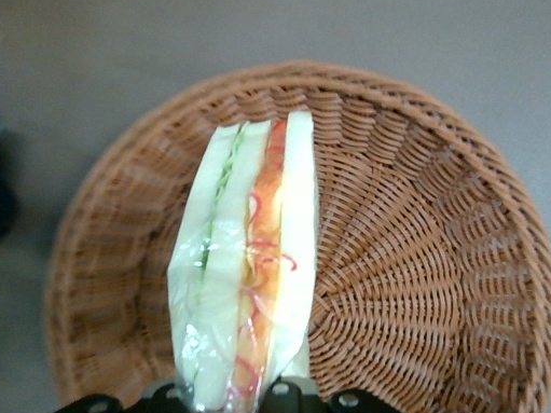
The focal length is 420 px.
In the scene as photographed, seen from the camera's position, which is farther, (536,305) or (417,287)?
(417,287)

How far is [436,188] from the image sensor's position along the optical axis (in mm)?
258

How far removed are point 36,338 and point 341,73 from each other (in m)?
0.273

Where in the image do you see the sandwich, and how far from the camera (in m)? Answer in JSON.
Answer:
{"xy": [250, 267], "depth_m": 0.128}

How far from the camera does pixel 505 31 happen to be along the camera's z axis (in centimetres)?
27.8

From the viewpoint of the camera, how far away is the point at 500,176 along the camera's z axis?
0.224 meters

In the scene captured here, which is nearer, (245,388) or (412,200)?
(245,388)

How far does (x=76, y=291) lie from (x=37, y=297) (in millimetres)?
70

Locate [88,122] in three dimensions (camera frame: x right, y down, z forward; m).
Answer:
(-0.129, -0.058, 0.299)

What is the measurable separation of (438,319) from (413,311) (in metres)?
0.018

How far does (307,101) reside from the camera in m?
0.245

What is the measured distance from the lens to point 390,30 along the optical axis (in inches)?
11.17

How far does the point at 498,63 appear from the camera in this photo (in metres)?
0.278

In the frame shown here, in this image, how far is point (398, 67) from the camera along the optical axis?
0.929ft

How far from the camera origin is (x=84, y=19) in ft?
0.983

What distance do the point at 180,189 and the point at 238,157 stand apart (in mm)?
133

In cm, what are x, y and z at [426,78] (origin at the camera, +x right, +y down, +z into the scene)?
(10.3, -8.7, 28.1)

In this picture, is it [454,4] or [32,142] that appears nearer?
[454,4]
